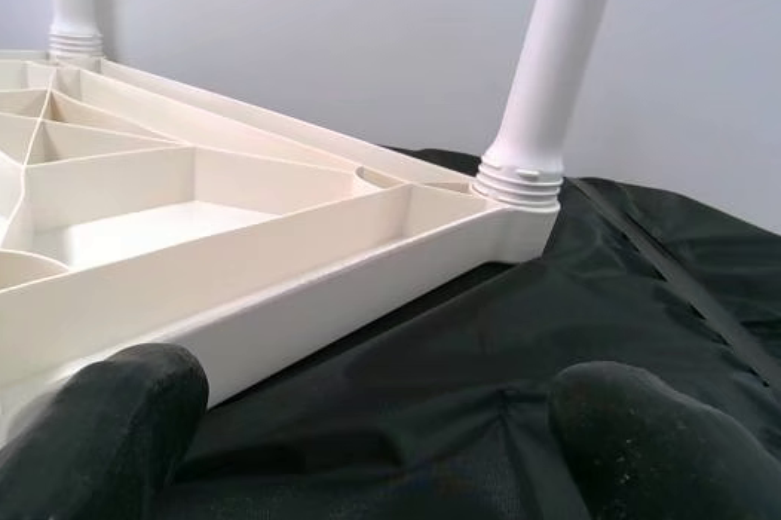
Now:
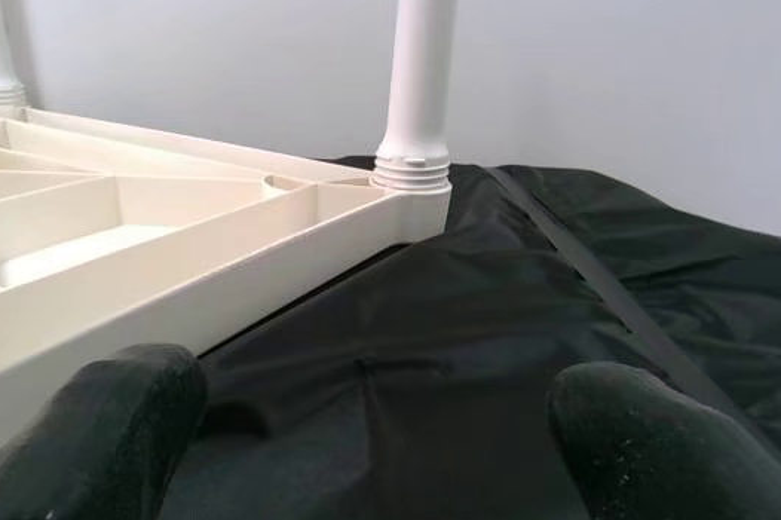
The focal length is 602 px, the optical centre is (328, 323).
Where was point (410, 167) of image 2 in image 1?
[520, 179]
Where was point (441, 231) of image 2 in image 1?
[540, 252]
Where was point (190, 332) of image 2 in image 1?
[294, 340]
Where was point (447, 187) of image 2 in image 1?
[556, 207]
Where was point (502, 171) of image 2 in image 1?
[588, 184]
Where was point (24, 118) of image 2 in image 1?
[99, 69]
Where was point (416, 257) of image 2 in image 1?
[524, 281]
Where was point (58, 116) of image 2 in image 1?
[135, 72]
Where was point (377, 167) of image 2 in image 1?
[481, 173]
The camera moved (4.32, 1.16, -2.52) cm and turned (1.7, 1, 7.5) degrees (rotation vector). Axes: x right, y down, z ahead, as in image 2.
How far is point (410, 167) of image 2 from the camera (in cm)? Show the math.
In image 1: (520, 179)
Lens distortion: small
Corrected for the turn = (520, 179) rotated by (-1.7, -1, -7.5) degrees = (488, 176)
Shift in x = 488 - 410 = 78 px
Pixels from centre = 488 - 328 = 160 px
Depth = (focal length * move right - pixels from centre * move ahead) / shift = (602 * 4.32 - 160 * (-2.52)) / 78 = (2600.64 - (-403.2)) / 78 = 3003.84 / 78 = 38.5 cm
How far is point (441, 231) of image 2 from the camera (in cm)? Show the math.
In image 1: (540, 252)
Lens distortion: small
Corrected for the turn = (540, 252) rotated by (-1.7, -1, -7.5) degrees = (518, 244)
Shift in x = 518 - 441 = 77 px
Pixels from centre = 518 - 328 = 190 px
Depth = (focal length * move right - pixels from centre * move ahead) / shift = (602 * 4.32 - 190 * (-2.52)) / 77 = (2600.64 - (-478.8)) / 77 = 3079.44 / 77 = 40.0 cm
